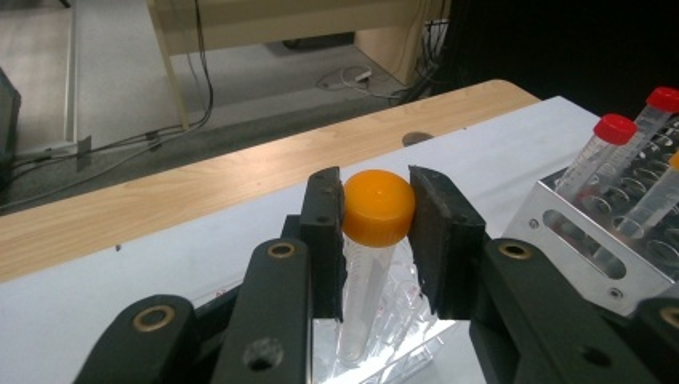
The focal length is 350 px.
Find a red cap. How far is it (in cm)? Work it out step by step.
Location: (614, 128)
Opposite edges: (609, 142), (621, 116)
Apparent span = sqrt((621 - 609)^2 + (142 - 116)^2) = 29 px
True span: about 1.9 cm
Distance from the camera = focal length * true span / apparent span = 350 * 1.9 / 29 = 22.9 cm
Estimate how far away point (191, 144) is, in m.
1.458
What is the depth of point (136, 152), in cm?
140.7
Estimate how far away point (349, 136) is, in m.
0.452
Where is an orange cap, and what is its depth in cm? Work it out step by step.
Location: (378, 192)
Opposite edges: (377, 247), (380, 170)
Apparent span = sqrt((380 - 377)^2 + (247 - 170)^2) = 77 px
True span: about 2.2 cm
Distance from the camera = focal length * true span / apparent span = 350 * 2.2 / 77 = 10.0 cm
